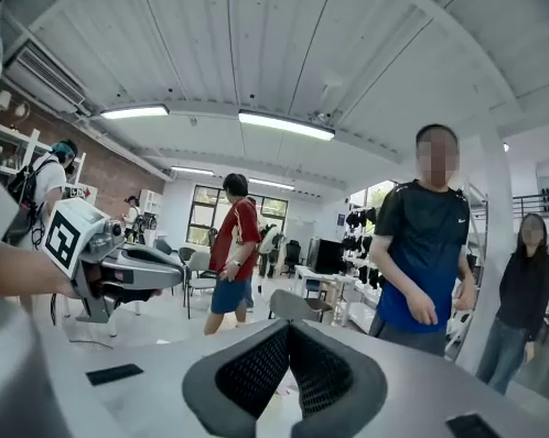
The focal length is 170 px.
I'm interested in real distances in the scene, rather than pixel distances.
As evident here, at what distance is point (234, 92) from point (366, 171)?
2832mm

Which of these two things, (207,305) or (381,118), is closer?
(381,118)

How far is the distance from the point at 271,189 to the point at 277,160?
1088mm

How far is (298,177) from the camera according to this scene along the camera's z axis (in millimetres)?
4054

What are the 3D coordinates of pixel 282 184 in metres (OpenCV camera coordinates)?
(0.206, -0.900, 4.314)

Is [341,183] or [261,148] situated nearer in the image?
[261,148]

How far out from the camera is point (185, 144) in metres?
3.57

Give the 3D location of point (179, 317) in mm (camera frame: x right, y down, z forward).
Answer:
(-1245, 1209, 1771)

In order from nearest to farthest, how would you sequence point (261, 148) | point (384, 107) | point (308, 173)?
1. point (384, 107)
2. point (261, 148)
3. point (308, 173)

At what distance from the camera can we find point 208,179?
193.95 inches

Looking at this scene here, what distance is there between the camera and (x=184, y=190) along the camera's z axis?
16.280ft

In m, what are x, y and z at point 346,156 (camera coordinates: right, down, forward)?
(1.320, -1.194, 2.905)

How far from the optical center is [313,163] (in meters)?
3.50

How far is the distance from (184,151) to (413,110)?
15.003 ft

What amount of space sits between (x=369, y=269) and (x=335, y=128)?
2071 mm

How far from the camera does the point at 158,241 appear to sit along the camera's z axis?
2596 mm

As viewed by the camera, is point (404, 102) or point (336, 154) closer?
point (404, 102)

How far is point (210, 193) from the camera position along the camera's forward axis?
492.5cm

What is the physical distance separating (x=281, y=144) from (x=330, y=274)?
96.10 inches

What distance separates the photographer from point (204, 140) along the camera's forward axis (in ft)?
10.90

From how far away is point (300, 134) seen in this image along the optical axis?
8.562 ft

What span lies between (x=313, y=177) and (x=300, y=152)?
104.8 centimetres

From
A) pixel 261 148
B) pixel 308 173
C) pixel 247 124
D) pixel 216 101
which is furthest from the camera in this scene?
pixel 308 173
